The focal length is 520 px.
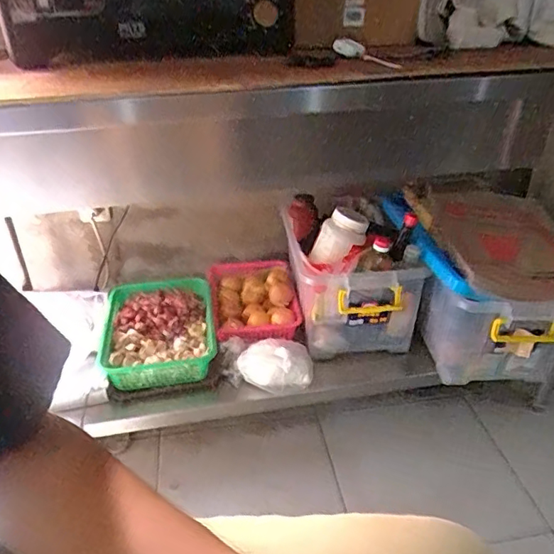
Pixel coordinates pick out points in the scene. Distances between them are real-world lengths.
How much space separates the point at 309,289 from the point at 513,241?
51.8 centimetres

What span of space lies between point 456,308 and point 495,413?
32.1cm

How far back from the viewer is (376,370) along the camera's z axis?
1.23 metres

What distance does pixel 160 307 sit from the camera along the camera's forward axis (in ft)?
4.20

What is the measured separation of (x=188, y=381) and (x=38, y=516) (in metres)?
0.83

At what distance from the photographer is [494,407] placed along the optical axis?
1.24 meters

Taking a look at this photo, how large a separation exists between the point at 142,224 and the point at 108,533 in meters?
1.27

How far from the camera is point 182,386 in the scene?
115.0cm

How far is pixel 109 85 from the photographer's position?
2.760 feet

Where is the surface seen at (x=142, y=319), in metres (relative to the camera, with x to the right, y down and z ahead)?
(-0.327, 0.103, 1.258)

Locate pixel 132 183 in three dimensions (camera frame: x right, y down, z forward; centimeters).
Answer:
(-41.5, -26.8, 148.5)

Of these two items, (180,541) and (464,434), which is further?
(464,434)

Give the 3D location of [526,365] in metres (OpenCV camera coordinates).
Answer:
(0.558, 0.198, 1.157)

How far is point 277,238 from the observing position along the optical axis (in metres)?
1.46

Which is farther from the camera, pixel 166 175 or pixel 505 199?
pixel 166 175

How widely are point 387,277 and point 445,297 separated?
0.13 metres

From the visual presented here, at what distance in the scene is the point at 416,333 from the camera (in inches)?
47.93

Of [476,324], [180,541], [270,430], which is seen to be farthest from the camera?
[270,430]

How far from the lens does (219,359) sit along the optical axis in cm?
119.5

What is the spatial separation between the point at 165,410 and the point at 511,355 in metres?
0.77

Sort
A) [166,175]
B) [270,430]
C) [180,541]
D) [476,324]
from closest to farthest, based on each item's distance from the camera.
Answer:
[180,541] < [476,324] < [270,430] < [166,175]

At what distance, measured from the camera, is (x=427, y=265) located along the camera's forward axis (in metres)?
1.09
